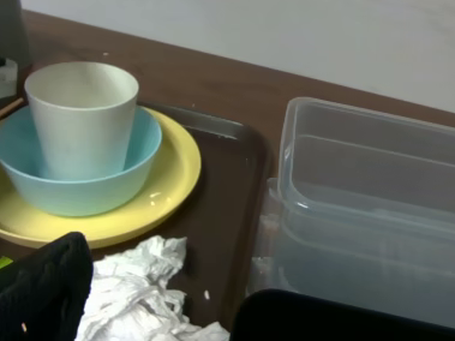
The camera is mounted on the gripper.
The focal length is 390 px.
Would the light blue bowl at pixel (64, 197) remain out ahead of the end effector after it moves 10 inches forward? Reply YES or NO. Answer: NO.
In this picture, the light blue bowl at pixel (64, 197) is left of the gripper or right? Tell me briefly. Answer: Confirmed: left.
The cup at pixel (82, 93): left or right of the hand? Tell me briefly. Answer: For the cup at pixel (82, 93), it's left.
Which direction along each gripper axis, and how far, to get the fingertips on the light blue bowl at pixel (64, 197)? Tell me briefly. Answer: Go 5.8 inches left, 3.5 inches down and 6.0 inches forward.
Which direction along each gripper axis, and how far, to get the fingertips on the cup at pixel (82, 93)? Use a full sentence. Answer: Move the gripper 6.0 inches left, 1.3 inches down and 8.3 inches forward.
